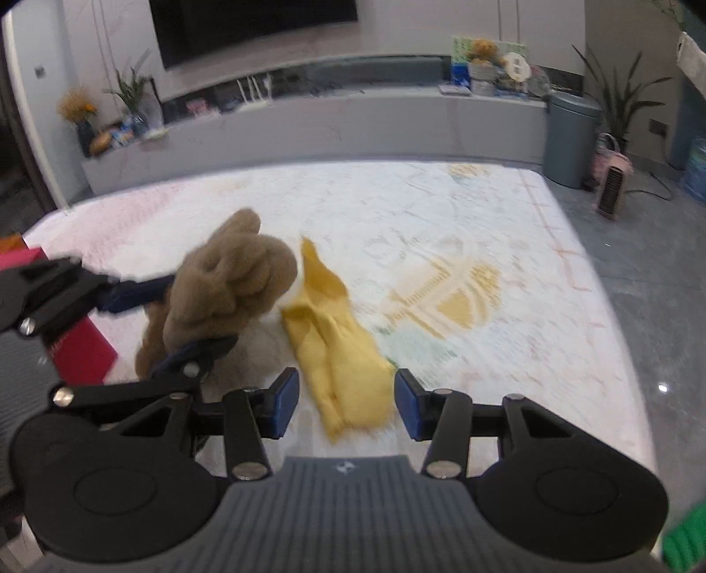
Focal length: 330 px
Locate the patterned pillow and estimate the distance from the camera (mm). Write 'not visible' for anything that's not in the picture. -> not visible
What is the depth value of the spot at (230, 181)? Reply in plain English. -> The spot at (230, 181) sits 424 millimeters from the camera.
Where in the image can you see the long grey shelf? Write 'not visible' for anything that's not in the picture. -> (353, 128)
